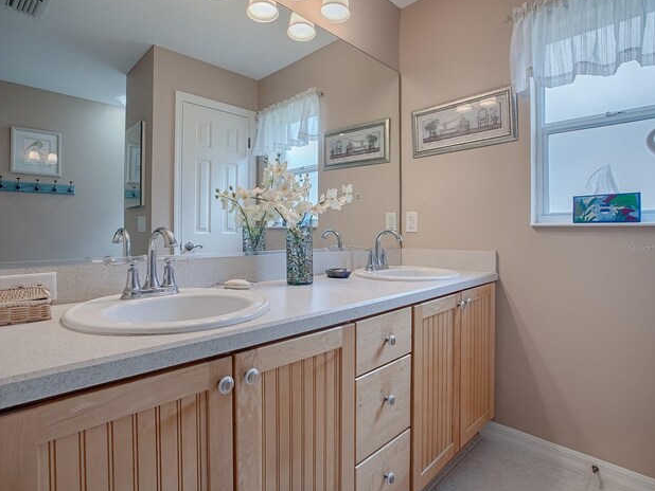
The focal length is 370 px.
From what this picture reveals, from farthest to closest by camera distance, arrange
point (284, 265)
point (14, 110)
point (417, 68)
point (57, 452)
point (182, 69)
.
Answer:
point (417, 68) > point (284, 265) > point (182, 69) > point (14, 110) > point (57, 452)

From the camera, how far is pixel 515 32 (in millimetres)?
1689

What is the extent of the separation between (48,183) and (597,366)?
2.10 meters

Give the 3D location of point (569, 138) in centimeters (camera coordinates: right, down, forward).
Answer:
(110, -49, 169)

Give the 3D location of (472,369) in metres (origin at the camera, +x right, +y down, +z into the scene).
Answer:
(0.63, 0.55, 1.63)

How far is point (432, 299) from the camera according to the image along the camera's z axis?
137 cm

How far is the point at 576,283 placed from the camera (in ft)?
5.27

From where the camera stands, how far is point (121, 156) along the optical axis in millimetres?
1166

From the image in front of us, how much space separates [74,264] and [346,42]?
5.30ft

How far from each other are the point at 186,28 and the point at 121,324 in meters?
1.11

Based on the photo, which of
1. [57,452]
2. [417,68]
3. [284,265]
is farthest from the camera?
[417,68]

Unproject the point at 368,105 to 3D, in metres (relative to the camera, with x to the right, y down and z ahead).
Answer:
(0.23, -0.78, 2.08)

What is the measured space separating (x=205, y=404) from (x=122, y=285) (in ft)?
1.97

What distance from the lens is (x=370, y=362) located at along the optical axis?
1.10 m

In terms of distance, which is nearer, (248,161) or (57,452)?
(57,452)

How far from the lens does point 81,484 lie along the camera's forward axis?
60 cm

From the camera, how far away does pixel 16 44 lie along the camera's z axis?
3.28ft

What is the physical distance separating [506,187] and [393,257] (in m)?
0.69

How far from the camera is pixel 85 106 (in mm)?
1104

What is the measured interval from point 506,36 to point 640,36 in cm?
56

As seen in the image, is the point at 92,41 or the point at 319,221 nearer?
the point at 92,41

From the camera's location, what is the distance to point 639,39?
1387mm

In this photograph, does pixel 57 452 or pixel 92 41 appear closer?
pixel 57 452
